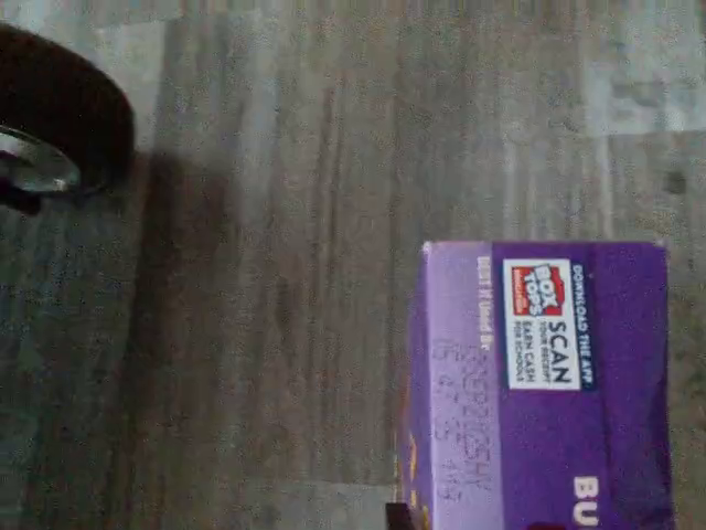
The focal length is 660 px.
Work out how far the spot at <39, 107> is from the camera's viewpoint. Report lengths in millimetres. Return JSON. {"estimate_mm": 431}
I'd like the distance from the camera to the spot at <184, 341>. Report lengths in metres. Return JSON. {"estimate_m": 0.519}
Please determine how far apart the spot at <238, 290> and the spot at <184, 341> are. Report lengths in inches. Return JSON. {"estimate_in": 2.3}
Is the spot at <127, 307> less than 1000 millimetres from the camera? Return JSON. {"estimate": true}
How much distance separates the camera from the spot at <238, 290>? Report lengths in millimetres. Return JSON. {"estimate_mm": 519}
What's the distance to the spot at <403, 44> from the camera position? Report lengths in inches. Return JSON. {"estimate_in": 21.2}
